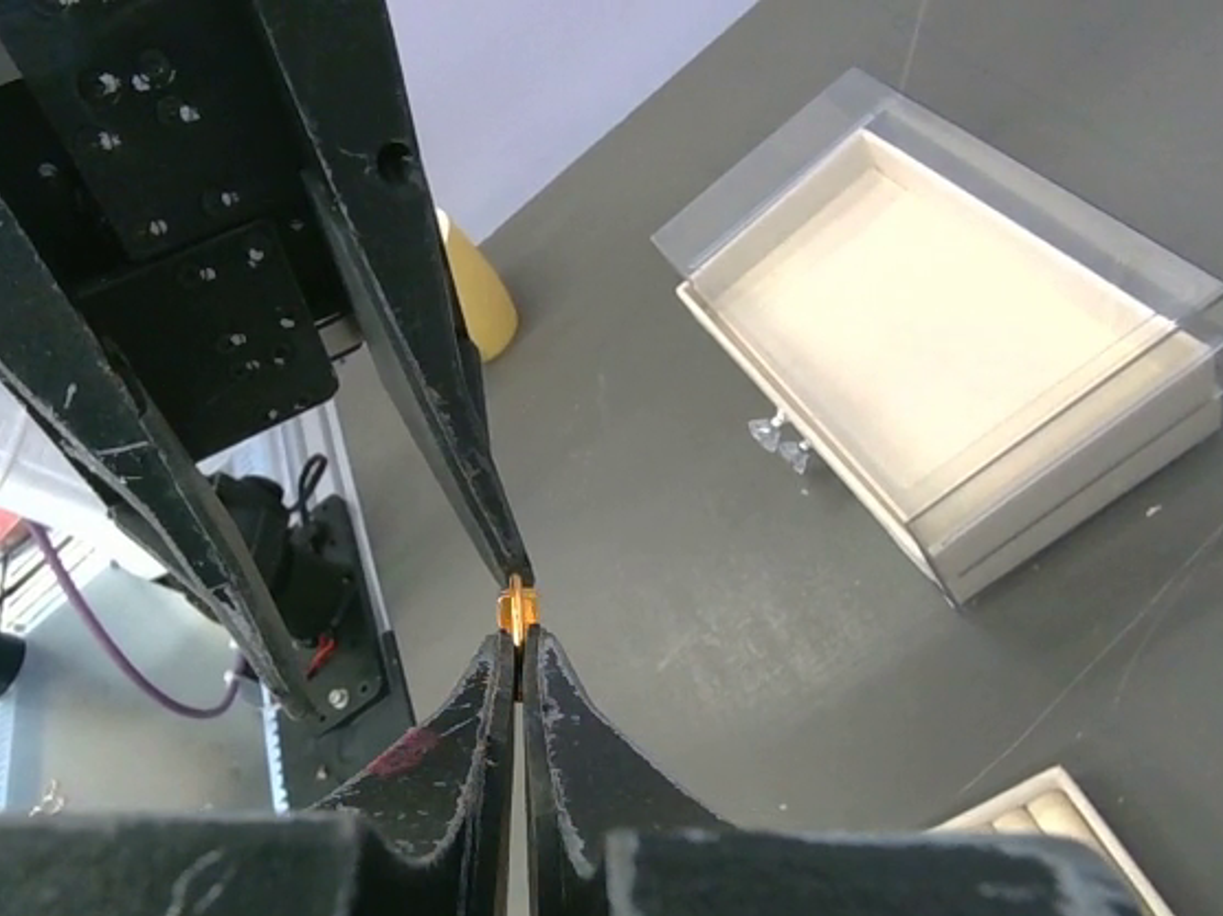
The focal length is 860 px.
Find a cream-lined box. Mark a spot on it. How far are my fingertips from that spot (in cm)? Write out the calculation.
Where the fingertips would meet: at (522, 651), depth ≈ 14.9 cm
Cream-lined box: at (986, 350), depth ≈ 39.8 cm
Forward = object depth - fingertip depth = 39.8 - 14.9 = 24.9 cm
Right of the fingertips ≈ 21.0 cm
Down from the fingertips ≈ -10.6 cm
Straight-line distance = √(forward² + right² + down²) = √(24.9² + 21.0² + (-10.6)²) = 34.3 cm
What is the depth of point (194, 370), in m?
0.181
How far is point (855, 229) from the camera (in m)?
0.470
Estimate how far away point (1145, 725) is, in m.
0.344
